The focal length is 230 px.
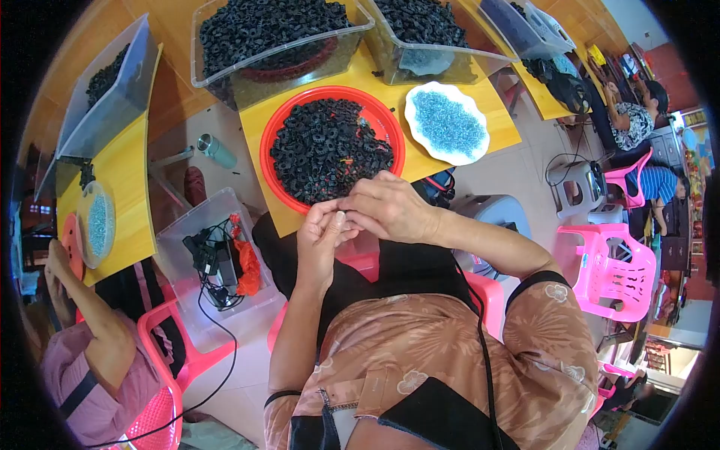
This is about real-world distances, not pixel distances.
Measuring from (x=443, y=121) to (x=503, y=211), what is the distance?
1.495 ft

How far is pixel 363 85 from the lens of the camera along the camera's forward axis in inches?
16.56

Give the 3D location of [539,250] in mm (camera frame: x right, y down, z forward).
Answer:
(260, 32, 277)

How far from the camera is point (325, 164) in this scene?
360 mm

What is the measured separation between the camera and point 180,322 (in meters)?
0.493

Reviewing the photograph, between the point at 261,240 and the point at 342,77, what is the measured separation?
0.393 metres

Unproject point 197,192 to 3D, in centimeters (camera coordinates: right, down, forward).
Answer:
(-69.6, -14.9, 76.5)

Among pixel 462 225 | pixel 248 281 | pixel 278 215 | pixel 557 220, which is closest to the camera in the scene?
pixel 462 225

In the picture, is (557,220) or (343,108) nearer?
(343,108)

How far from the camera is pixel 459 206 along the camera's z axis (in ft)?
3.019

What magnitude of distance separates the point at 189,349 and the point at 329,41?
0.871 meters

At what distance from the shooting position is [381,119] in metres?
0.390

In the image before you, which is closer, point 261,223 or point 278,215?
point 278,215

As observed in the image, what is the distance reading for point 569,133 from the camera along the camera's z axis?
1109mm

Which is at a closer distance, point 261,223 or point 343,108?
point 343,108

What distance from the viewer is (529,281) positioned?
0.269 meters

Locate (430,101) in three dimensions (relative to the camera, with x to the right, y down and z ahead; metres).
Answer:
(0.124, -0.249, 0.393)

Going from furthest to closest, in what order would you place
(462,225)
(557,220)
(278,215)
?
1. (557,220)
2. (278,215)
3. (462,225)

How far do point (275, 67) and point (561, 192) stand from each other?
5.014 ft

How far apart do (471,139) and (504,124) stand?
0.165 m

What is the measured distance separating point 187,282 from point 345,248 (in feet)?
1.863

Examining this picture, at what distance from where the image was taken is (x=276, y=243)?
0.468 metres

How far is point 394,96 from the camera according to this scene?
41.9 cm
